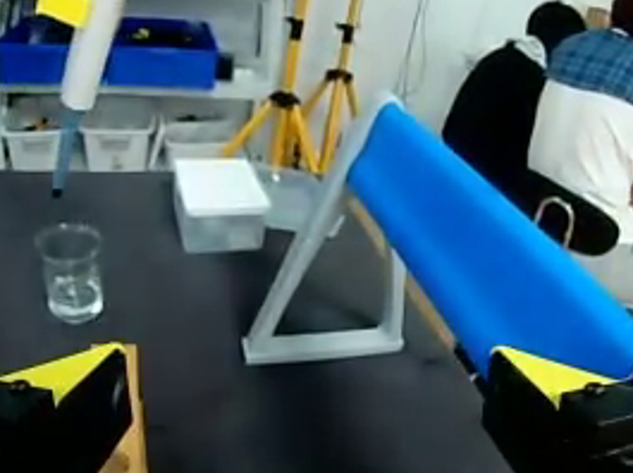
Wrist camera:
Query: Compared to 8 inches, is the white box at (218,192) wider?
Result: No.
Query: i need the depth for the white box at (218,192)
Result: Somewhere near 616 millimeters.
